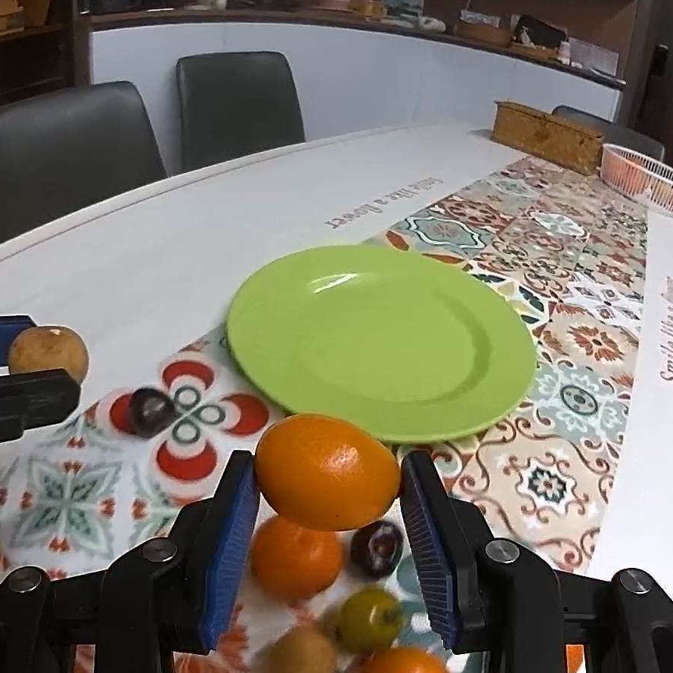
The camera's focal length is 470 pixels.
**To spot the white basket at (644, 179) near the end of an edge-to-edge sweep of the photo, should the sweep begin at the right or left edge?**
left

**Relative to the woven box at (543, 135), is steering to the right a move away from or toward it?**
toward

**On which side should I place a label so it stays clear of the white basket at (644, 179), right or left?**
left

